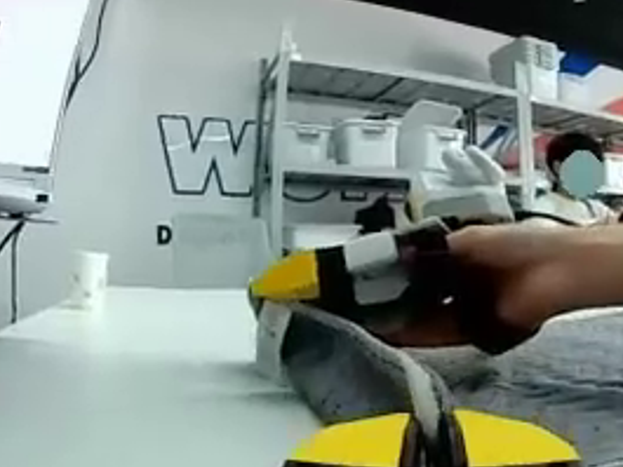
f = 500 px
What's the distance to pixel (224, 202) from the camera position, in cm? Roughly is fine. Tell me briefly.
The range from the camera to pixel (224, 202) is 291 centimeters.
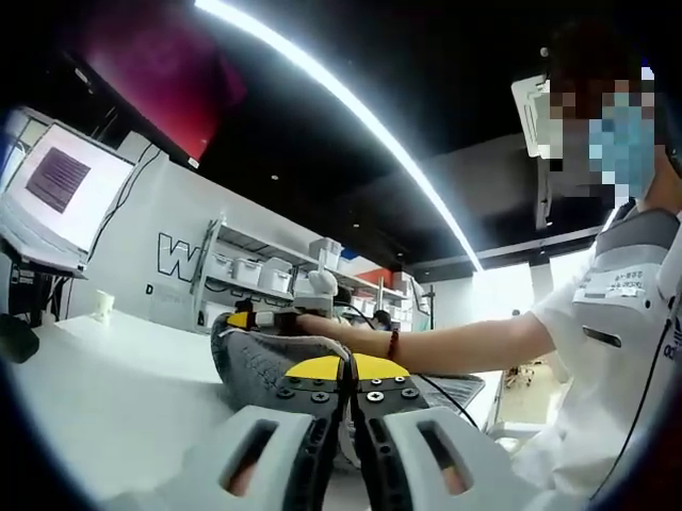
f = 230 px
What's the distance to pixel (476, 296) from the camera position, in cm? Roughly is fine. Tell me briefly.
The range from the camera to pixel (476, 296) is 512 centimeters.
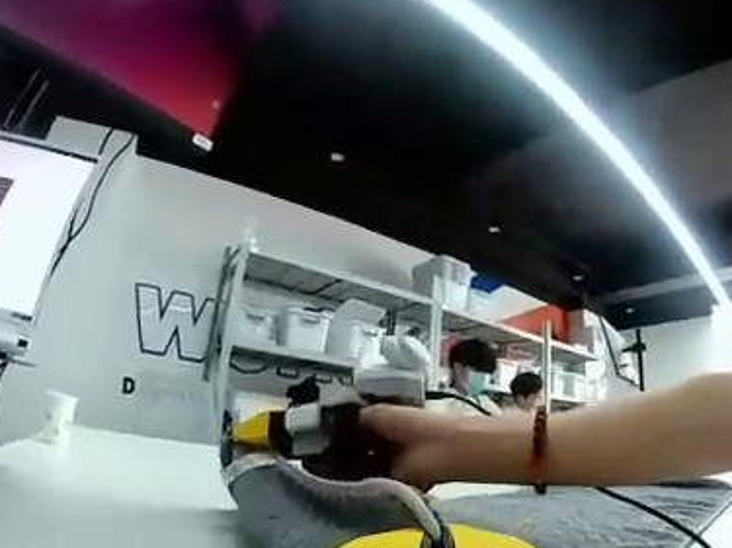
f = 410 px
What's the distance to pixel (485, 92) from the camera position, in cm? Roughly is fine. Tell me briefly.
The range from the camera to pixel (485, 92) is 251 centimeters.
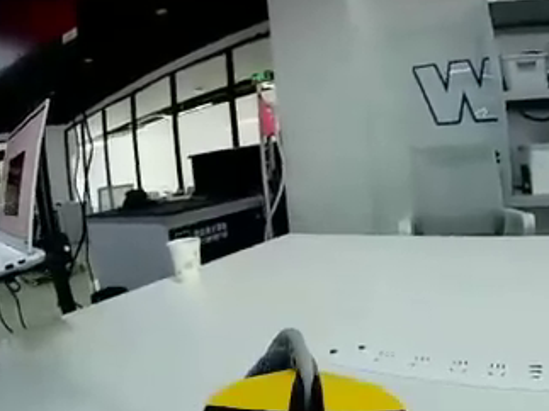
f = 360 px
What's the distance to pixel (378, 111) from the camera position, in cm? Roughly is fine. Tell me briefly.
The range from the camera to pixel (378, 111) is 244 centimeters.
